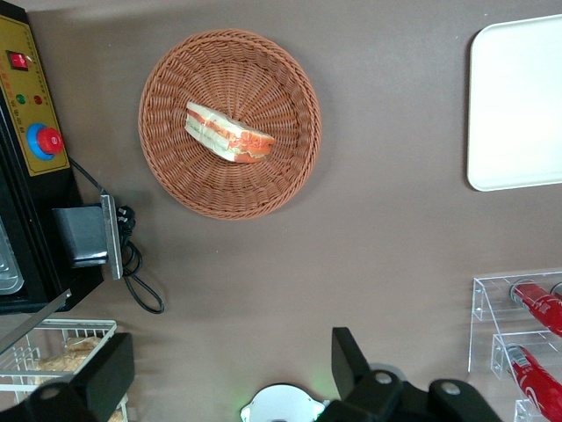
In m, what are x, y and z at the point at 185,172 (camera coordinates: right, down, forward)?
(-0.173, -0.075, 0.602)

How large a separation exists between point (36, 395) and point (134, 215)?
59.0 centimetres

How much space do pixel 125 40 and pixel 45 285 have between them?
1.359 ft

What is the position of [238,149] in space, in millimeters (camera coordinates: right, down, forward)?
(-63, -93, 479)

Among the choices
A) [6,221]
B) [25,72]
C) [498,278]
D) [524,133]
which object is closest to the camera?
[6,221]

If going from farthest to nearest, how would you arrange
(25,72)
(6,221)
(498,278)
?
(498,278)
(25,72)
(6,221)

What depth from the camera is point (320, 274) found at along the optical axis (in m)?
0.66

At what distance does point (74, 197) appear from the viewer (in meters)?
0.62

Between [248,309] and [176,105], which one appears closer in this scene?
[176,105]

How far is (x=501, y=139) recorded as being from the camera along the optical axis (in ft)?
1.88

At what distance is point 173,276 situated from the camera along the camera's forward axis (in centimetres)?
68.1

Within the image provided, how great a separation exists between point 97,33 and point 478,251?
0.77 m

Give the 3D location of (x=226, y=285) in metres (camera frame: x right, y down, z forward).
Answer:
(-0.115, 0.139, 0.680)

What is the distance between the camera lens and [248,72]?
0.56m

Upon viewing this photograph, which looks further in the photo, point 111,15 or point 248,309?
point 248,309

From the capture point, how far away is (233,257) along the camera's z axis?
0.66 metres

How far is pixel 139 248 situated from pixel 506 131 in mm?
695

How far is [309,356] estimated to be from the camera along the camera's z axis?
0.72 meters

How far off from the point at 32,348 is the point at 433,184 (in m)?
0.90

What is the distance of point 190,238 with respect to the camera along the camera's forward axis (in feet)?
2.15

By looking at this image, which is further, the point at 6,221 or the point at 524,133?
the point at 524,133

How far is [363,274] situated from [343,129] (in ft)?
0.91

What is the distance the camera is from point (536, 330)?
2.201 ft
